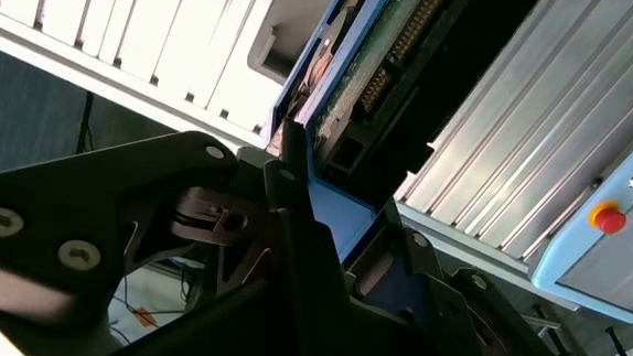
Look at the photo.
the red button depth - 49 centimeters.
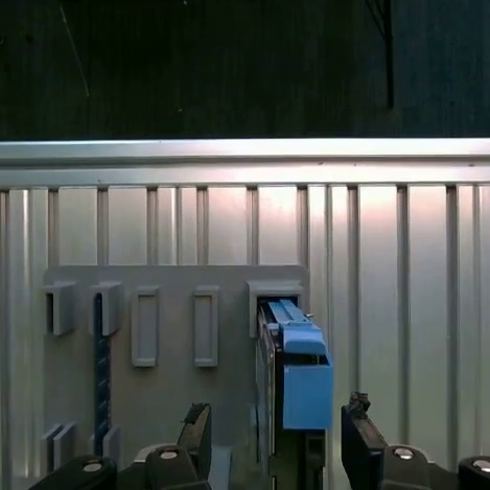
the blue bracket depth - 17 centimeters.
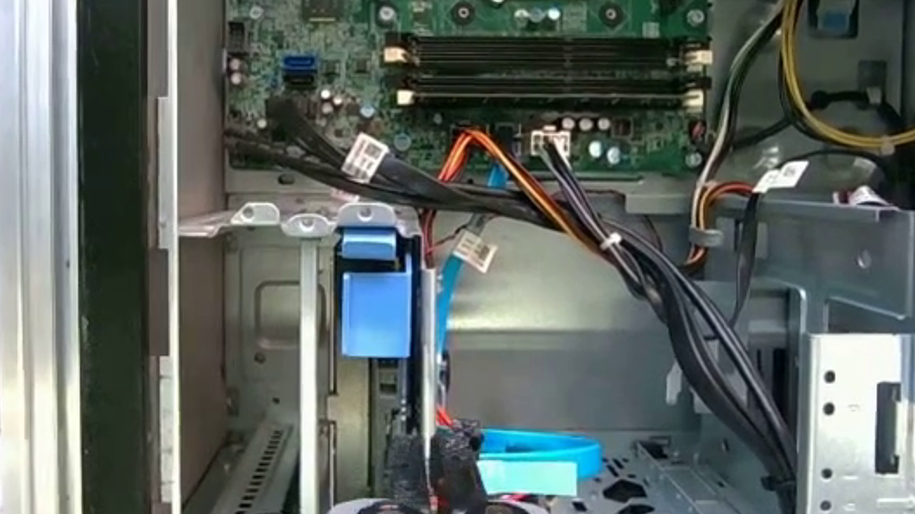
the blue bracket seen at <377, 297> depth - 21 centimeters.
